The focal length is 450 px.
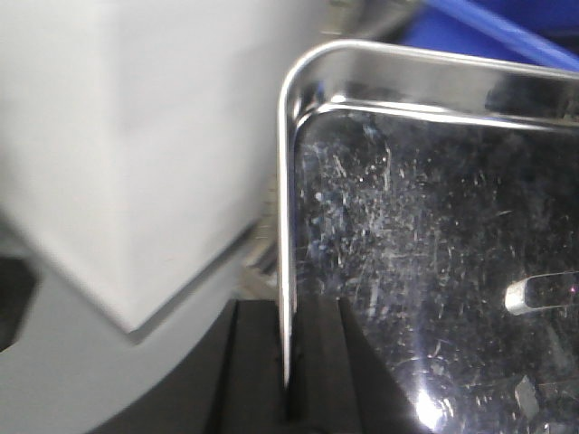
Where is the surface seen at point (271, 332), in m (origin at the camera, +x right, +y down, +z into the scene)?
(-0.001, 0.029, 0.096)

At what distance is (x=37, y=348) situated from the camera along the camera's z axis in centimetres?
103.8

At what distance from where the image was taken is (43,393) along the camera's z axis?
0.986 m

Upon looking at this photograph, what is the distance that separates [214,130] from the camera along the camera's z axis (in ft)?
2.552

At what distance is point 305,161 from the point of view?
188mm

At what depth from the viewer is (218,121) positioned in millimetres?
770

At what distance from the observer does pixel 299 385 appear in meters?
0.081

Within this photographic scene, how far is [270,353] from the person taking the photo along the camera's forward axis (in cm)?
9.0

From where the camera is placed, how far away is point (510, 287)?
188 mm

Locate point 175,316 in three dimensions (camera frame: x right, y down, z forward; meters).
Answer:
(-0.259, 0.300, 1.126)

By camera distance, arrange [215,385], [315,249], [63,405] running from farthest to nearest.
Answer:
[63,405], [315,249], [215,385]

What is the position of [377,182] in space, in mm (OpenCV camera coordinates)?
(42, -7, 189)

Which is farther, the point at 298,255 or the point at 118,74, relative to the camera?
the point at 118,74

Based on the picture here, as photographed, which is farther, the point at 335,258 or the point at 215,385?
the point at 335,258

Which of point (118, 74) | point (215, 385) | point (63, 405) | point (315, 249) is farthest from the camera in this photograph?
point (63, 405)

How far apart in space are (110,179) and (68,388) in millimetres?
601

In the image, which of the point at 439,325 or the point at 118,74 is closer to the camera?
the point at 439,325

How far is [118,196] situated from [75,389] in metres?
0.574

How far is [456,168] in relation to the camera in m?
0.204

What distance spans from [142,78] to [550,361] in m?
0.532

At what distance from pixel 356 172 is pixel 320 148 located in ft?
0.060

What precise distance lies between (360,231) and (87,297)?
1061 millimetres

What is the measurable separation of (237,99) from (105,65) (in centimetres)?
28.5
